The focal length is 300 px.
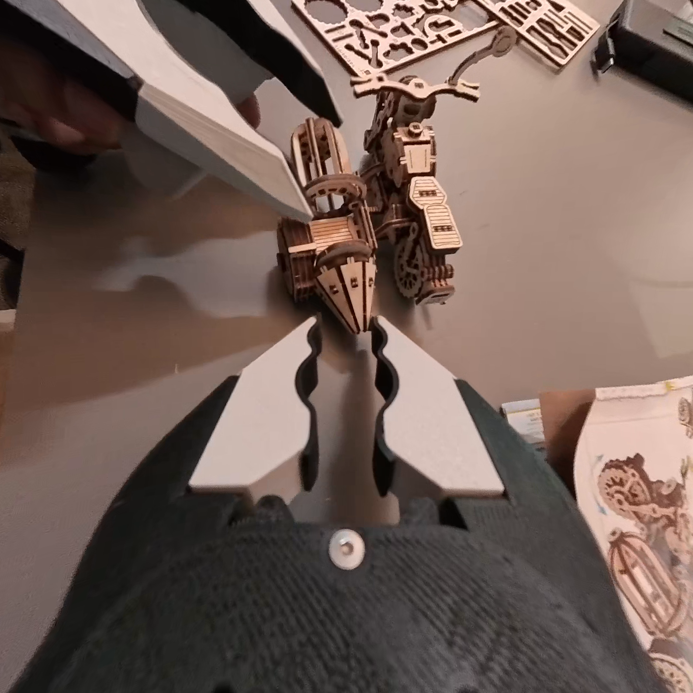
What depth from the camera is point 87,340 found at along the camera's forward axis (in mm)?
147

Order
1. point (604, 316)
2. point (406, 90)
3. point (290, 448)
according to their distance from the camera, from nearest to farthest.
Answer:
point (290, 448), point (406, 90), point (604, 316)

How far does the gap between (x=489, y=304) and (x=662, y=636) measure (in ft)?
0.544

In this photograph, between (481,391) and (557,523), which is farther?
(481,391)

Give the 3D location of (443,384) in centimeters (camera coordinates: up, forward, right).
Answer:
(-1.2, 9.1, 3.0)

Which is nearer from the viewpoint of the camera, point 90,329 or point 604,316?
point 90,329

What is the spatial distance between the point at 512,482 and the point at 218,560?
59 mm

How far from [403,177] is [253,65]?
0.087 metres

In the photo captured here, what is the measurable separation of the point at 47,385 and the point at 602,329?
1.026 ft

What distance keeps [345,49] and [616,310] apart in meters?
0.268

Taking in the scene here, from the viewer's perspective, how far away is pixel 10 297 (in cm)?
76.5

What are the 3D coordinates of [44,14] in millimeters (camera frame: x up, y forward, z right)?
(81, 73, -74)

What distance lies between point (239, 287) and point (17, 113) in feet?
0.359

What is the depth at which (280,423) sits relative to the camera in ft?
0.255

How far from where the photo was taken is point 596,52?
259 millimetres

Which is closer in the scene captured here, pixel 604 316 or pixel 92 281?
pixel 92 281

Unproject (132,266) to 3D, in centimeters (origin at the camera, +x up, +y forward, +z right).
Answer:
(4.3, 16.0, -11.4)

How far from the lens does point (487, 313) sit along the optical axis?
184 millimetres

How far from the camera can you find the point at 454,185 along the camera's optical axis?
206mm

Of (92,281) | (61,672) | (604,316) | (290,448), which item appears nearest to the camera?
(61,672)

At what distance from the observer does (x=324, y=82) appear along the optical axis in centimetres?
14.1

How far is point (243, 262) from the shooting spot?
169mm

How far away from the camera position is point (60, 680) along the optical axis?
4.0 cm
